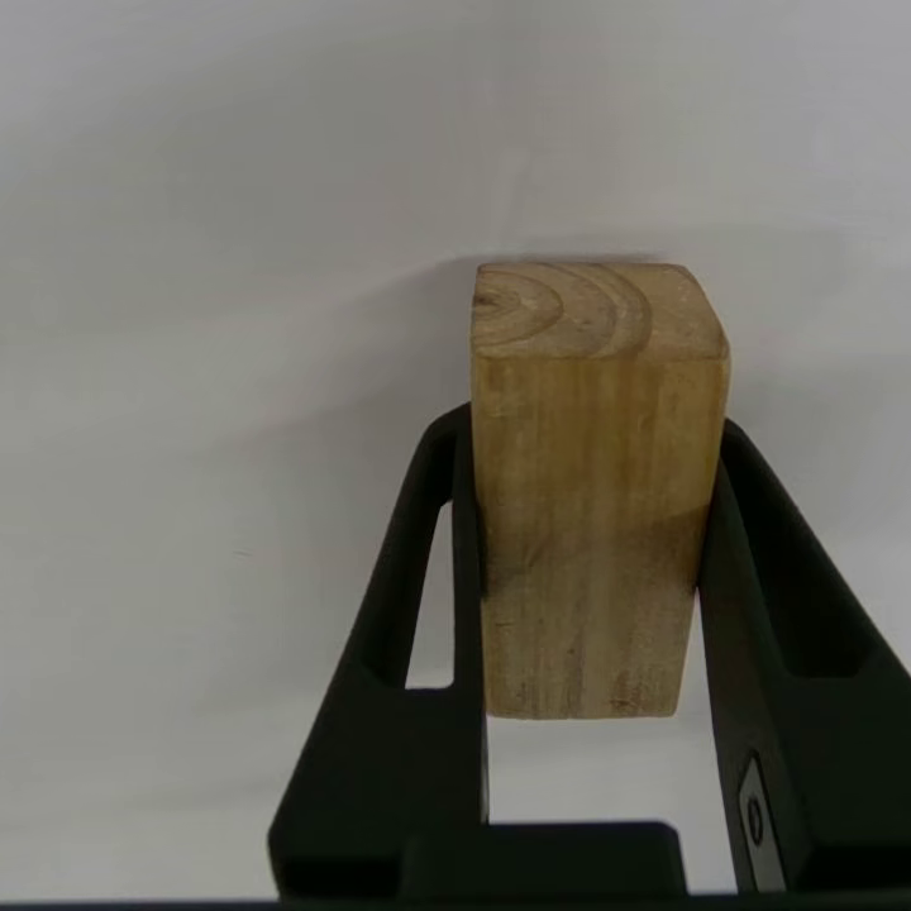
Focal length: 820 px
From the image, the width of the arched block at pixel [591, 506] is estimated at 30 millimeters.
Physically, the arched block at pixel [591, 506] is about 70 millimeters in length.
Along the camera's viewing axis, the arched block at pixel [591, 506] is 106 millimeters out.
